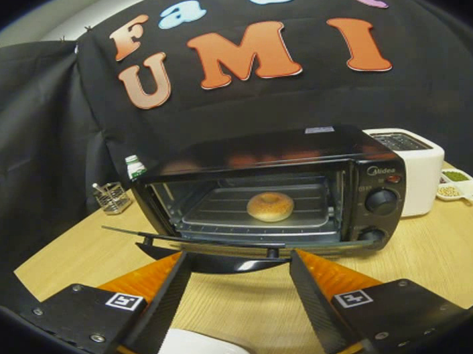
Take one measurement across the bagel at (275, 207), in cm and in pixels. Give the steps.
True span ≈ 8.3 cm
Opposite edges: (246, 207), (293, 207)
Span in pixels = 293 - 246 = 47 px
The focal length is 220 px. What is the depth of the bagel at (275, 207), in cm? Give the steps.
Distance = focal length * true span / span in pixels = 220 * 8.3 / 47 = 38.9 cm
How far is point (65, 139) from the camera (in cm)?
100.6
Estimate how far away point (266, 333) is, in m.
0.215
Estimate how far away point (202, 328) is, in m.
0.241
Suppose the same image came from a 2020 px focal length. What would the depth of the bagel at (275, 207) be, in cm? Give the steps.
Distance = focal length * true span / span in pixels = 2020 * 8.3 / 47 = 356.7 cm
